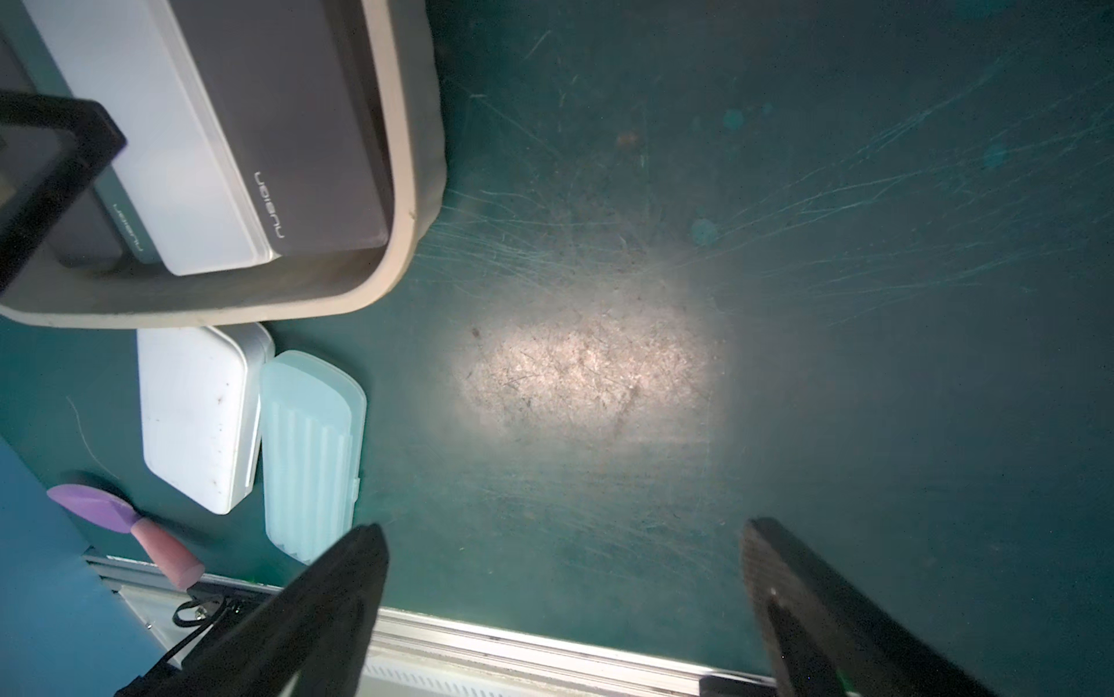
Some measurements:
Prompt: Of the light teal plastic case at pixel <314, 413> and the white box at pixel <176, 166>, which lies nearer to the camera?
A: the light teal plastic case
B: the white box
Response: B

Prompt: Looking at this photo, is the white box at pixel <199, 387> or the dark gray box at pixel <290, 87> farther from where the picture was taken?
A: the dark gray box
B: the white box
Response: B

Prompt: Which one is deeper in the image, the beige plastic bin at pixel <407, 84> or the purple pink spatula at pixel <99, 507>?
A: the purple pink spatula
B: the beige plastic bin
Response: A

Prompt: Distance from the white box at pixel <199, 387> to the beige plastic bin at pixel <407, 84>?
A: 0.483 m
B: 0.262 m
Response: B

